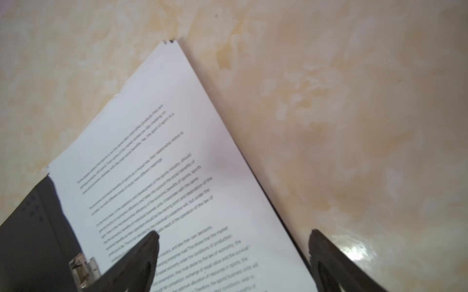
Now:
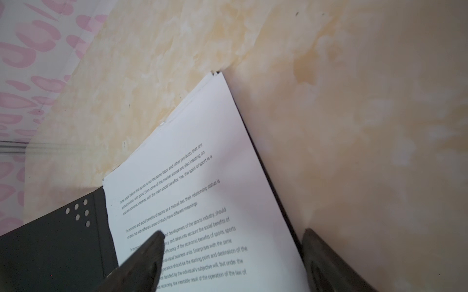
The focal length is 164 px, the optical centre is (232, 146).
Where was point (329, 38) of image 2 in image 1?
[238, 36]
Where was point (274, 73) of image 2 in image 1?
[203, 61]
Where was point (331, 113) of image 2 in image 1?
[242, 89]
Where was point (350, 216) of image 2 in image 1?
[257, 157]
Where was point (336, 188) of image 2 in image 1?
[248, 141]
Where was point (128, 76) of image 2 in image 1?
[60, 63]
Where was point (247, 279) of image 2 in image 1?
[195, 223]
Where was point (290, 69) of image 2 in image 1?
[214, 58]
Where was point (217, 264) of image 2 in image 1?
[171, 220]
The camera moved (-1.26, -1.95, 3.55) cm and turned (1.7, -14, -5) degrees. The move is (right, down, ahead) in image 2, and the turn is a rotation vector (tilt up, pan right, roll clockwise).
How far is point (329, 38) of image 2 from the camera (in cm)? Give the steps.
Match in image 1: (238, 36)
Lens distortion: small, but non-square pixels can throw off triangulation
Depth by eye ~ 9.7 cm
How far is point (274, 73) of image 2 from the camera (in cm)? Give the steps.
Match in image 1: (203, 61)
Lens distortion: small, but non-square pixels can throw off triangulation
Depth by eye ~ 11.4 cm
